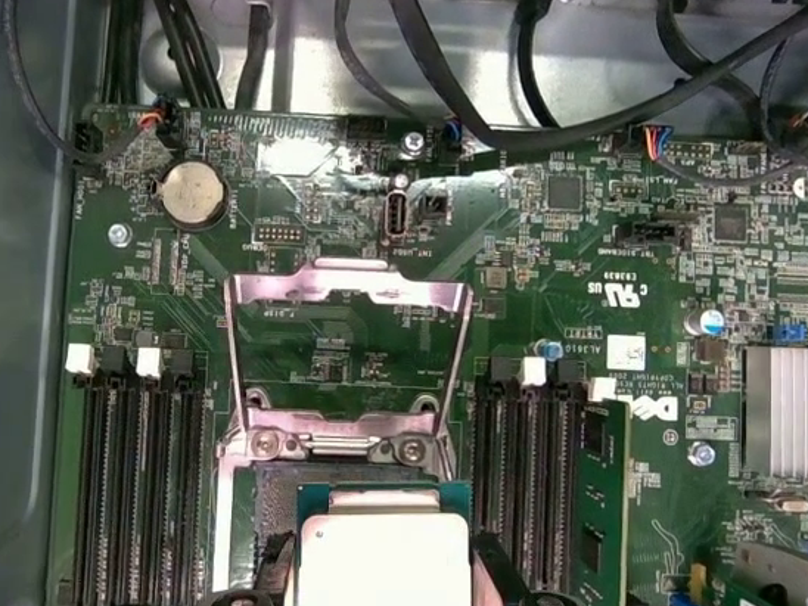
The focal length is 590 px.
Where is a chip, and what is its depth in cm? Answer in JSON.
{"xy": [730, 217], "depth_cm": 19.7}
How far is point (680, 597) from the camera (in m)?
0.19
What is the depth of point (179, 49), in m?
0.20
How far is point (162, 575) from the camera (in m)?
0.18
